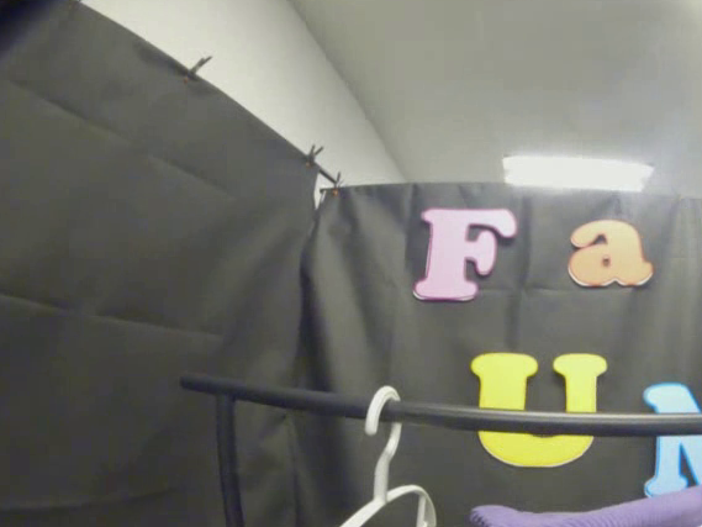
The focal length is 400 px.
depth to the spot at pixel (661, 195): 0.973 meters
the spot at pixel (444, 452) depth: 0.789 meters
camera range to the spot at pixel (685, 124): 1.793 meters
